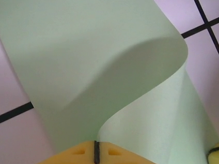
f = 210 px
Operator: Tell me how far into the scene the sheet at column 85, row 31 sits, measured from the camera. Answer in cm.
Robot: It's roughly 12.1 cm from the lens.
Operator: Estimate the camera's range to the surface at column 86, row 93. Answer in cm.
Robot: Approximately 11.8 cm.
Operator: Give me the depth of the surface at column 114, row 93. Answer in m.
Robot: Its depth is about 0.124 m.
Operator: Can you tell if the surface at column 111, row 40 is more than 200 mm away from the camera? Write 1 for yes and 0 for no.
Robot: 0
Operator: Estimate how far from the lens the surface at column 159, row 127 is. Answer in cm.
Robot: It's roughly 10.8 cm from the lens.
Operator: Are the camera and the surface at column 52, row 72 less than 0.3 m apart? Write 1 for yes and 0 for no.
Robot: 1
